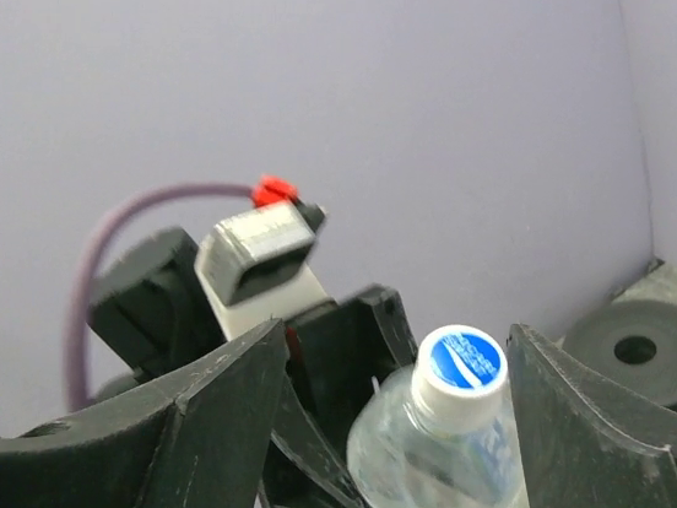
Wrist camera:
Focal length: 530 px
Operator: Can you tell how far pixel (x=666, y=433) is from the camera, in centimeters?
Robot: 6.5 cm.
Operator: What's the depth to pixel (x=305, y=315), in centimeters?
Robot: 26.6 cm.
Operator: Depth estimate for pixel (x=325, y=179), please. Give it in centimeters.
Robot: 65.1 cm.
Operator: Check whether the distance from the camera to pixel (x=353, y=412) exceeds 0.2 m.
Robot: Yep.
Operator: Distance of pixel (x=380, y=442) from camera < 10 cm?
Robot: Nope.
